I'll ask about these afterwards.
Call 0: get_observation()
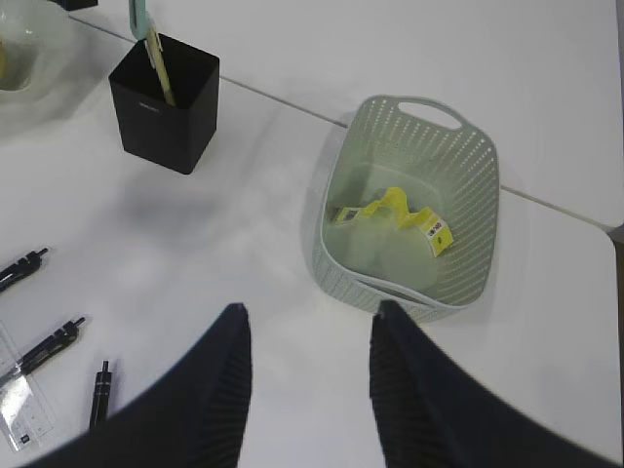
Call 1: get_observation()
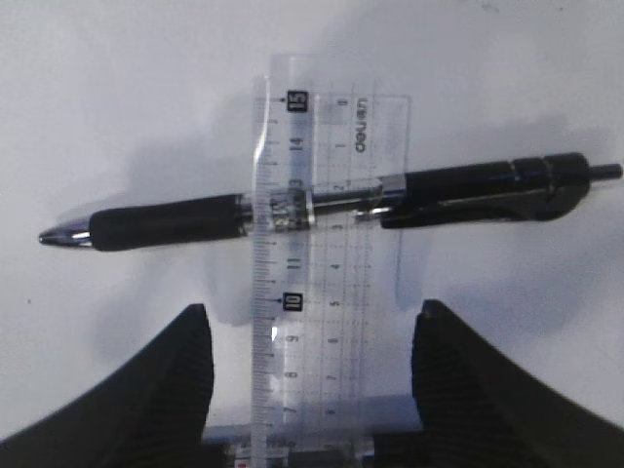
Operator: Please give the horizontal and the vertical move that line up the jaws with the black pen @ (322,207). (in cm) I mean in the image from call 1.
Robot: right by 0.3 and up by 2.5
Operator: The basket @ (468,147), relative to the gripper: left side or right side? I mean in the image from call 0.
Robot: right
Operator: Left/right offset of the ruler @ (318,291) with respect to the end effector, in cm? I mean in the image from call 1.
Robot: right by 0.3
